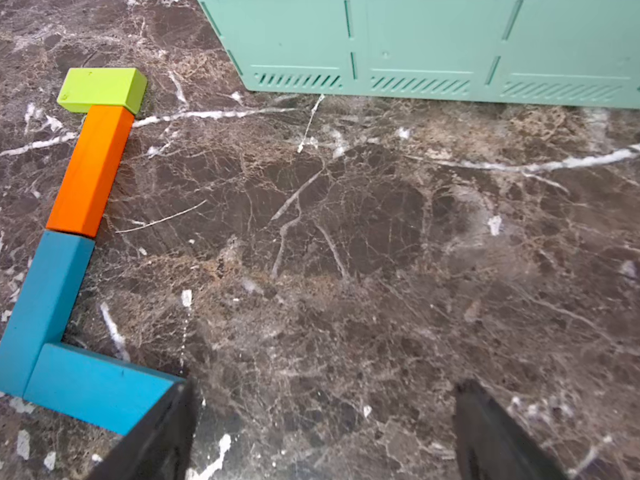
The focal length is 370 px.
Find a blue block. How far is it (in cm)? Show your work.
Pixel: (41, 313)
Edges: (16, 304), (65, 323)
Span in pixels = sqrt((65 - 16)^2 + (323 - 304)^2) = 53 px
Actual span: about 3.3 cm
Depth = focal length * actual span / span in pixels = 370 * 3.3 / 53 = 23.0 cm
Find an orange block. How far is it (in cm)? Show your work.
Pixel: (77, 211)
Edges: (69, 233), (115, 106)
Span in pixels = sqrt((115 - 69)^2 + (233 - 106)^2) = 135 px
Actual span: about 8.9 cm
Depth = focal length * actual span / span in pixels = 370 * 8.9 / 135 = 24.4 cm
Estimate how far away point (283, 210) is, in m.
0.23
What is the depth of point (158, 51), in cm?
29.7
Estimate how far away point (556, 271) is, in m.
0.20
